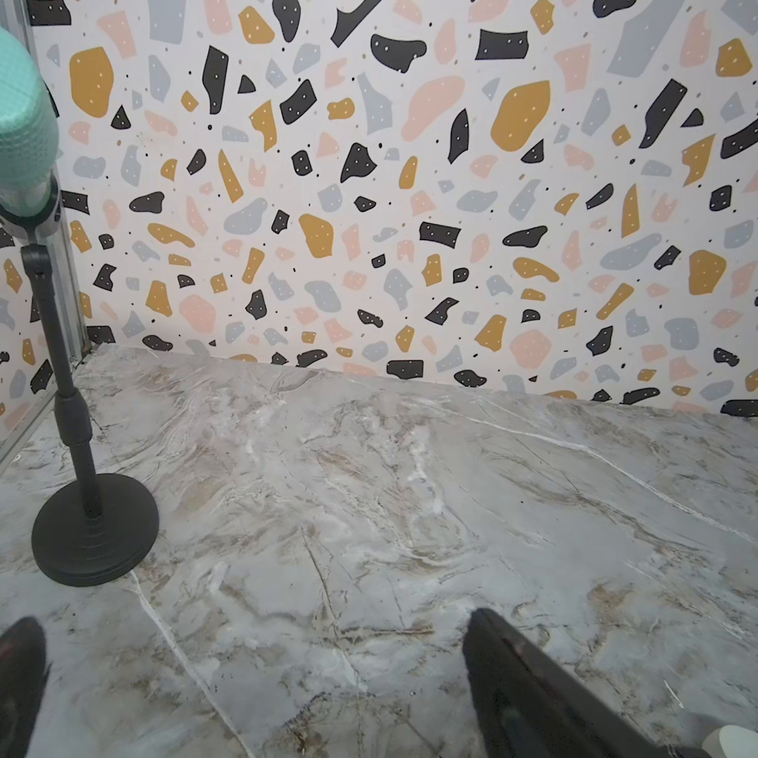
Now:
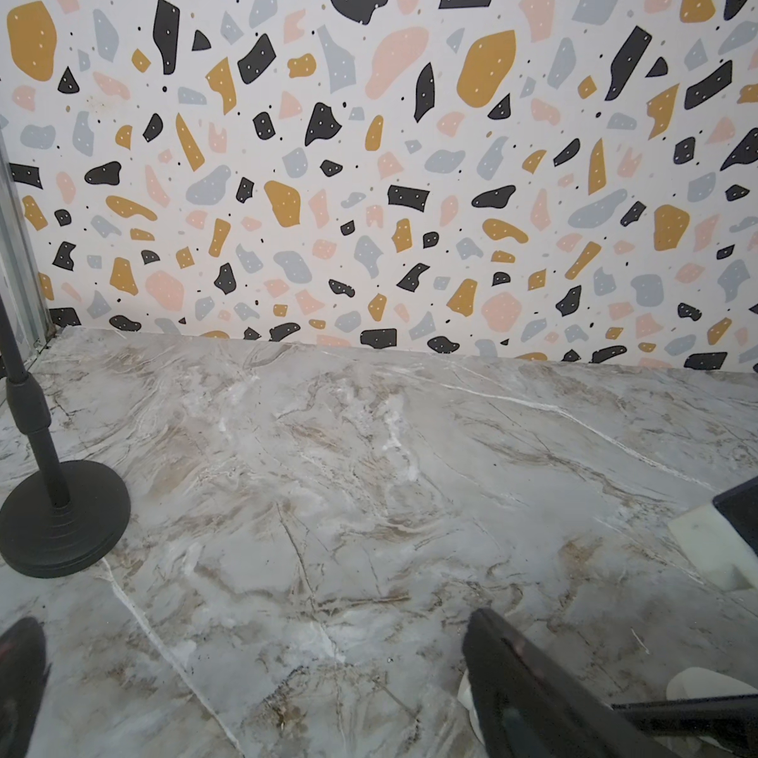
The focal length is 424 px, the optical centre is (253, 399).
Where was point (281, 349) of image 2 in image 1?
[307, 375]
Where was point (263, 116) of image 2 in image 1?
[302, 154]
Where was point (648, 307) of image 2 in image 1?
[683, 350]
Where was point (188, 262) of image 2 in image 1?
[221, 287]
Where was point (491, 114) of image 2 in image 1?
[524, 158]
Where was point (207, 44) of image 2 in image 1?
[252, 88]
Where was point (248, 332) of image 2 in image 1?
[276, 357]
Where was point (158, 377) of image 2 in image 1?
[188, 396]
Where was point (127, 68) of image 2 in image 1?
[176, 108]
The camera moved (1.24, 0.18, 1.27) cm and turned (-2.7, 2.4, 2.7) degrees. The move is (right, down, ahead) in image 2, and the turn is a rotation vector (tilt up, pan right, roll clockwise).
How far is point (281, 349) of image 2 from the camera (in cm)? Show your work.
Same point in image 1: (307, 375)
Lens distortion: small
Without the rotation = (307, 375) rotated by (2.7, -2.4, -2.7) degrees = (288, 353)
Disparity in x = 288 - 281 = 7 px, too small to triangulate
Estimated depth ≈ 63.1 cm
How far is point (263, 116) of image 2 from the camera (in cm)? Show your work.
Same point in image 1: (302, 154)
Lens distortion: small, but non-square pixels can throw off triangulation
Estimated depth ≈ 50.2 cm
